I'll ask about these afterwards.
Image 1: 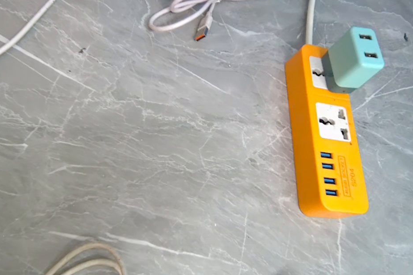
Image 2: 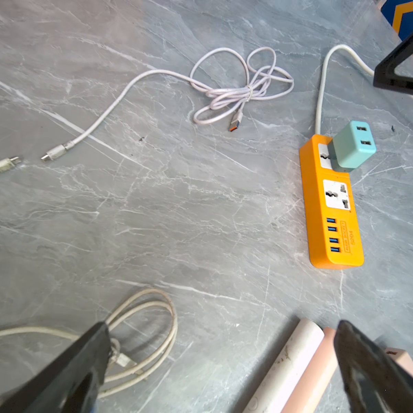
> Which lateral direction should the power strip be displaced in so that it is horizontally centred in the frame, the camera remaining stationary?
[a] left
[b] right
[a]
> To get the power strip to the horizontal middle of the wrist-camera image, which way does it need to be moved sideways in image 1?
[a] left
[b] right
[a]
